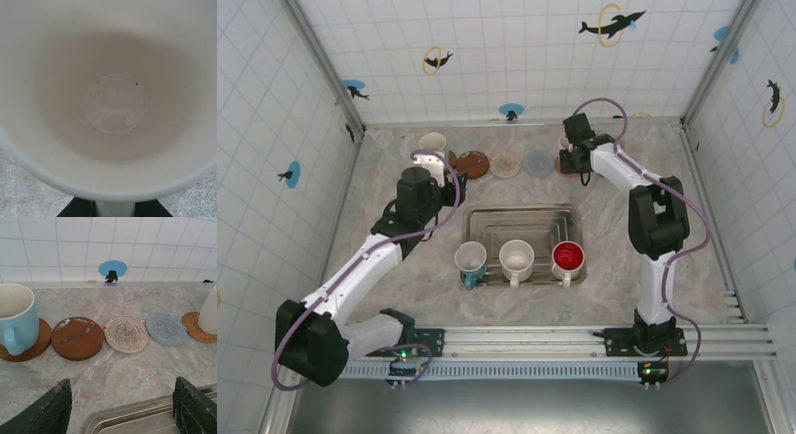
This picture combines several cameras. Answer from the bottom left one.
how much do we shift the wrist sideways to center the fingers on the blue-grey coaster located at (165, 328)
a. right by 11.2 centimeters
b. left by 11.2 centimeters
a. right by 11.2 centimeters
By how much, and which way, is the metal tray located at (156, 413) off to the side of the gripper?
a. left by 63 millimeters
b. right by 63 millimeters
b. right by 63 millimeters
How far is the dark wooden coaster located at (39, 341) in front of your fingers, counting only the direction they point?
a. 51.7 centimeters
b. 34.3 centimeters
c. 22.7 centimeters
c. 22.7 centimeters
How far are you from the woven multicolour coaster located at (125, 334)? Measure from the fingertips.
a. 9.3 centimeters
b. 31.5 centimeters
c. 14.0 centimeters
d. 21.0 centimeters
b. 31.5 centimeters
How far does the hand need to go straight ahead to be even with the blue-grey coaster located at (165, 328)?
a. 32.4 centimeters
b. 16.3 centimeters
a. 32.4 centimeters
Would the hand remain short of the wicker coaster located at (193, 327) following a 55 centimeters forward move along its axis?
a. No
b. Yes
a. No
